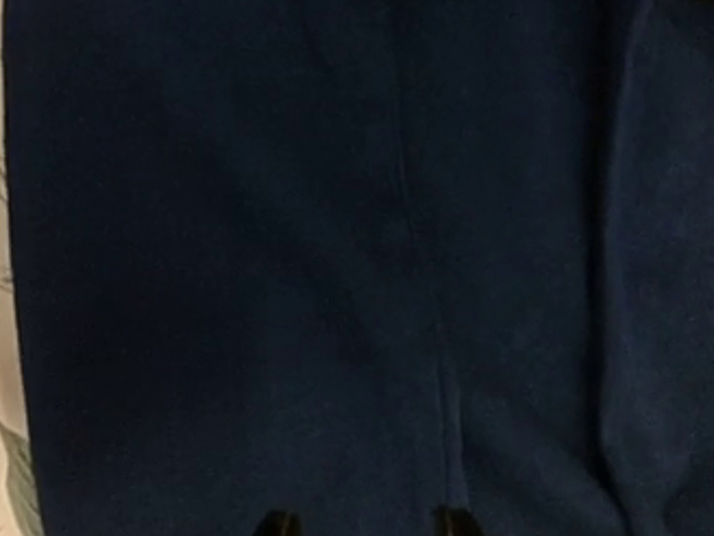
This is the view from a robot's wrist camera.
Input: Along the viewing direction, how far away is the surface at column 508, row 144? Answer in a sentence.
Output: The scene depth at the surface at column 508, row 144 is 18.1 cm.
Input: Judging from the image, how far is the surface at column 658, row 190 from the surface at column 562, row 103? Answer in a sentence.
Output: The surface at column 658, row 190 and the surface at column 562, row 103 are 3.8 cm apart.
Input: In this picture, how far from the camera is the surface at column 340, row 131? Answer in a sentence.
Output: From the lens, the surface at column 340, row 131 is about 17.0 cm away.
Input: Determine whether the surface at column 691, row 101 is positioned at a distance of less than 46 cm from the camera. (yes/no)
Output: yes
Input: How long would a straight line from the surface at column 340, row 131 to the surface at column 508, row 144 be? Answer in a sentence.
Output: distance from the surface at column 340, row 131 to the surface at column 508, row 144 is roughly 4.3 cm
